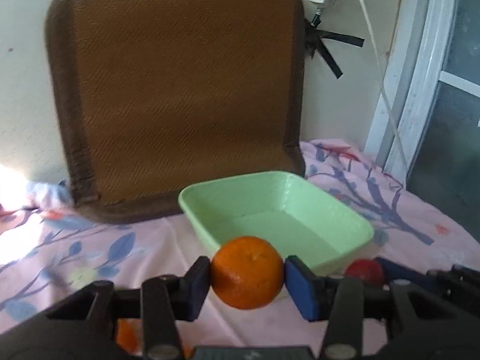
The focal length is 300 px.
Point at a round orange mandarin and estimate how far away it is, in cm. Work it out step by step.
Pixel: (246, 272)
Opposite edges: (211, 273), (283, 273)
Size in pixels = 283 - 211 = 72 px
Actual size ≈ 3.5 cm
Depth = focal length × actual size / size in pixels = 300 × 3.5 / 72 = 14.6 cm
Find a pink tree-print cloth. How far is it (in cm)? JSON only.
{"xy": [43, 259], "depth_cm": 26.0}
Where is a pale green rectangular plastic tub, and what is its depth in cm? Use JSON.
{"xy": [349, 225], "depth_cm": 33.9}
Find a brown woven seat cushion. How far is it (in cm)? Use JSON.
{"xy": [176, 98], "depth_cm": 39.6}
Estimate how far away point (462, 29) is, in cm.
43.4
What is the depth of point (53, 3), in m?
0.248
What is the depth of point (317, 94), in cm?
54.8
